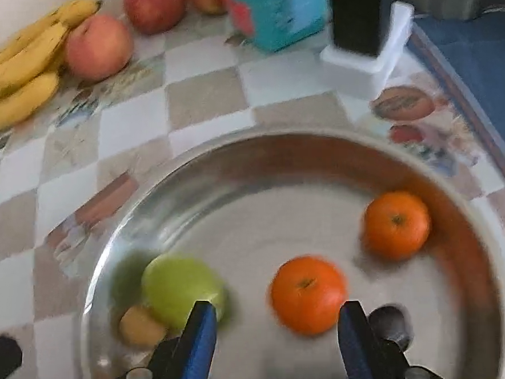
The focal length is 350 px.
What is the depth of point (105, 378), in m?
0.164
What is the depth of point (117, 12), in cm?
36.8
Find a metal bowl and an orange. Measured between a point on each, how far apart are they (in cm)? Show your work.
Metal bowl: pixel (252, 200), depth ≈ 22.2 cm
Orange: pixel (305, 288), depth ≈ 16.2 cm
Offset in the image plane ≈ 5.3 cm
Depth offset = 22.2 − 16.2 = 6.0 cm
Straight-line distance = √(offset in the image plane² + depth offset²) = √(5.3² + 6.0²) = 8.0 cm
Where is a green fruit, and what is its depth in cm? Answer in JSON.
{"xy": [176, 283], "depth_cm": 17.2}
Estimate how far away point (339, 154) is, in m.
0.206
